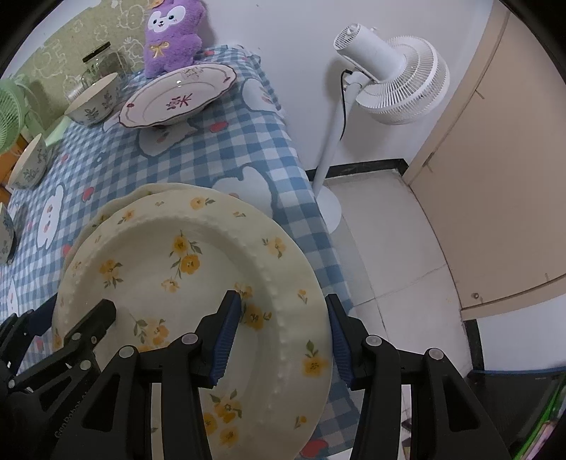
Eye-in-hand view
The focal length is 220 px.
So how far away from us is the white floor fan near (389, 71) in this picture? Roughly 0.335 metres
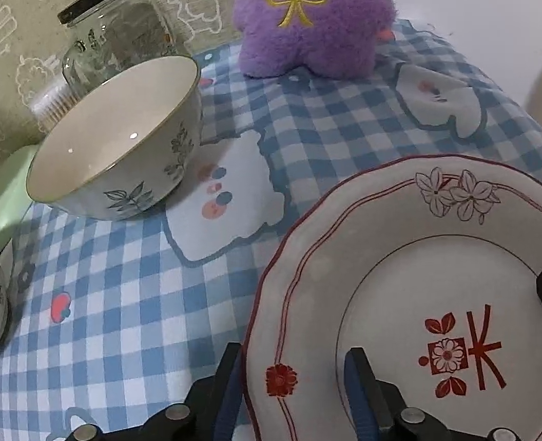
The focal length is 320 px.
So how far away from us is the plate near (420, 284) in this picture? Roughly 0.126 metres
